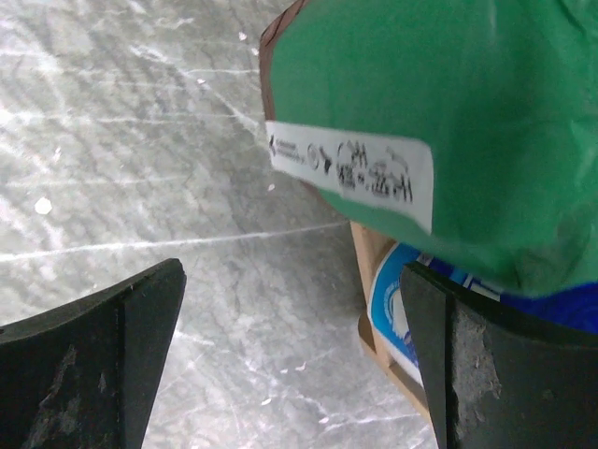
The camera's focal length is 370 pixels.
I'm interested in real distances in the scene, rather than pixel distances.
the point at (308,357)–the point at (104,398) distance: 0.247 m
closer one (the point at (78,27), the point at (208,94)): the point at (78,27)
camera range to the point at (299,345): 0.308 m
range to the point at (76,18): 0.178 m
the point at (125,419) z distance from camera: 0.098 m
